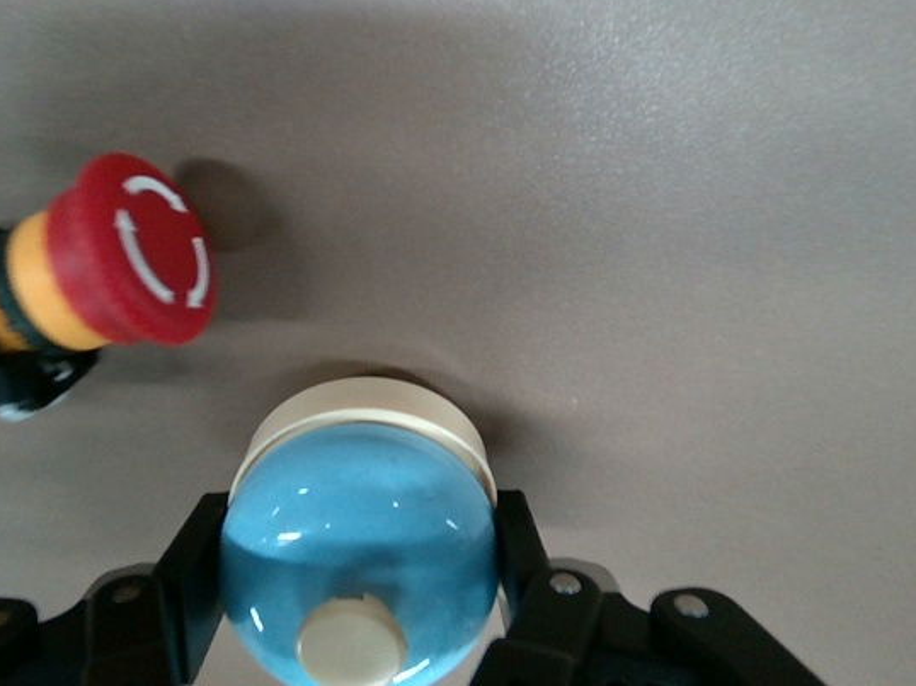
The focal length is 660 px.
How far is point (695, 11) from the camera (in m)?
0.128
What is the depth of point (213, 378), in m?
0.157
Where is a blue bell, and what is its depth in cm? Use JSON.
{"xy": [358, 533], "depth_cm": 11.8}
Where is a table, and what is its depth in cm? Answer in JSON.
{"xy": [624, 125], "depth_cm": 13.5}
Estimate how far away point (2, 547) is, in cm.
17.4
